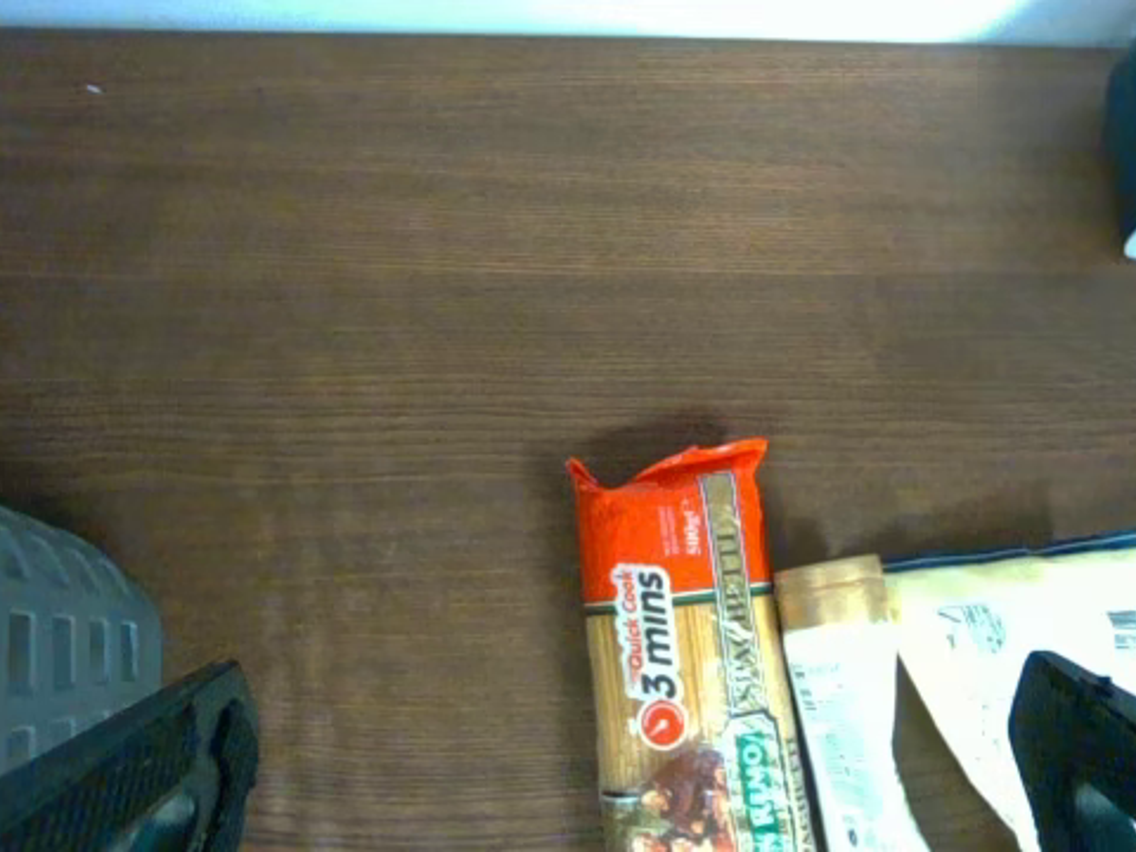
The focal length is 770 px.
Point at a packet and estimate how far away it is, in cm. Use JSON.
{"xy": [701, 777], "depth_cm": 31.0}
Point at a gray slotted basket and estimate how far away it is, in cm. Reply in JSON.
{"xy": [17, 623], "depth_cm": 23.5}
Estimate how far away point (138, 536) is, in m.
0.35
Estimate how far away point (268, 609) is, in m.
0.35
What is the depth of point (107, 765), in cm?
6.9
